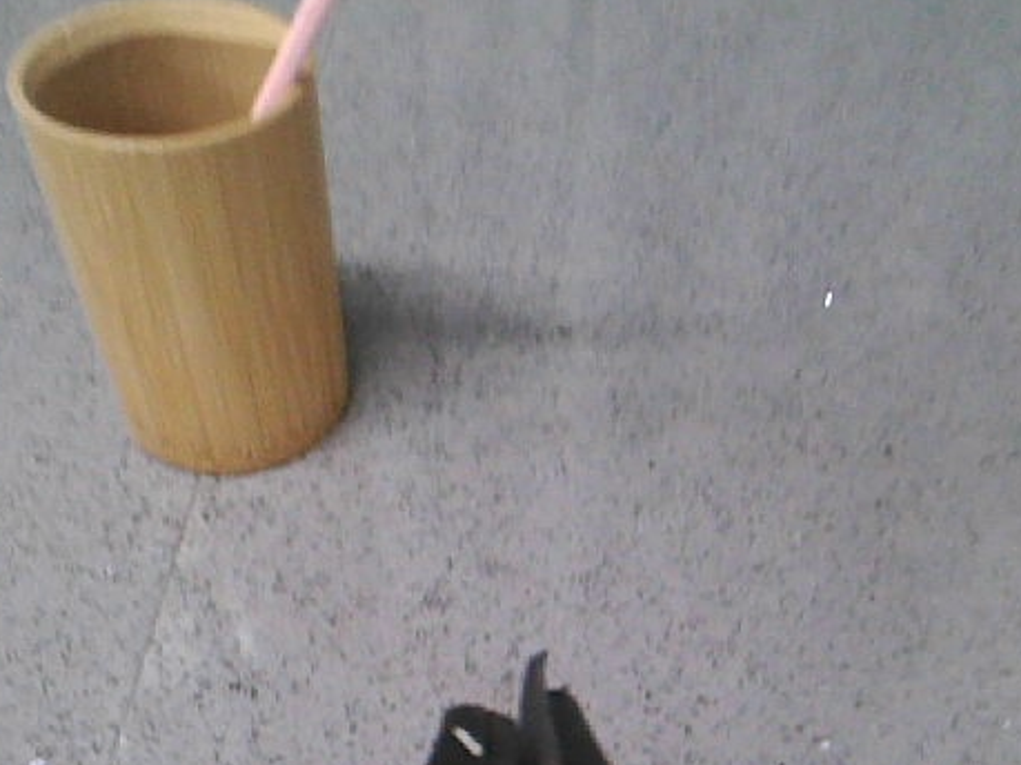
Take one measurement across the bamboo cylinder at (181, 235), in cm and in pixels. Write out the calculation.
Physical size: about 7.8 cm
Edge pixels: (71, 272), (324, 188)
Size in pixels = sqrt((324 - 71)^2 + (272 - 188)^2) = 267 px
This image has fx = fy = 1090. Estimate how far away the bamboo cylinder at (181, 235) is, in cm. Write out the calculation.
Depth = focal length * physical size / size in pixels = 1090 * 7.8 / 267 = 31.8 cm
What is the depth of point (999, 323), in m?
0.430
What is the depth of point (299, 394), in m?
0.364
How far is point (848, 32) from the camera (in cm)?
57.8
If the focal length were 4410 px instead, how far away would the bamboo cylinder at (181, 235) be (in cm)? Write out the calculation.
Depth = focal length * physical size / size in pixels = 4410 * 7.8 / 267 = 128.8 cm
